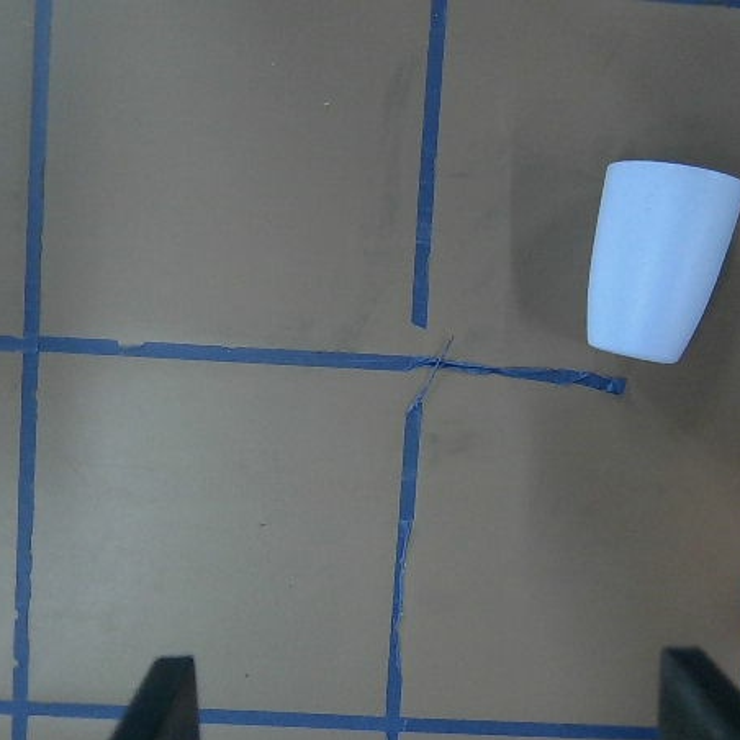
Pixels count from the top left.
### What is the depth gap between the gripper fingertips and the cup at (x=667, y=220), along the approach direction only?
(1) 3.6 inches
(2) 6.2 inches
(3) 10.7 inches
3

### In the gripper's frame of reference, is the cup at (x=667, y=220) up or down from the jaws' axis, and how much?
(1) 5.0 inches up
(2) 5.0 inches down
1

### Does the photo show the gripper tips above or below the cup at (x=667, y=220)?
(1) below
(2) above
1

